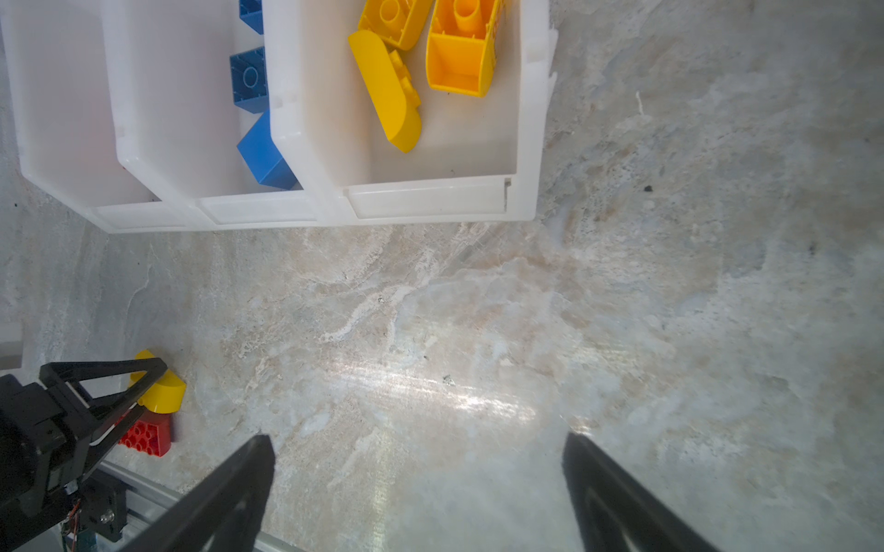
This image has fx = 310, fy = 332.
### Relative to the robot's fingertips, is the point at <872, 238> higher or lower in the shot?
The point at <872, 238> is higher in the shot.

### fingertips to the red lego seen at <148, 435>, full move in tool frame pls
You'd move 0.268 m to the left, 0.186 m down and 0.150 m forward.

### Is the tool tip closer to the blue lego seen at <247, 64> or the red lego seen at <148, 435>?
Pretty sure it's the blue lego.

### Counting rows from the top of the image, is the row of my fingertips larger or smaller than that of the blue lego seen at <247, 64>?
The row number is larger for the fingertips.

